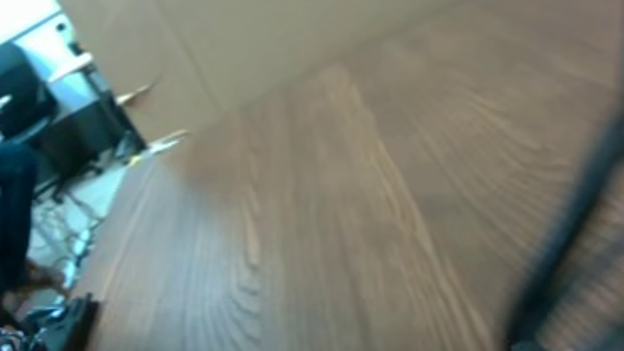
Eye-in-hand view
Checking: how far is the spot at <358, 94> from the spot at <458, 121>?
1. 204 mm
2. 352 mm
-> 1
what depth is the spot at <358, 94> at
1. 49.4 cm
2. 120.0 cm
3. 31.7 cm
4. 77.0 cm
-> 4
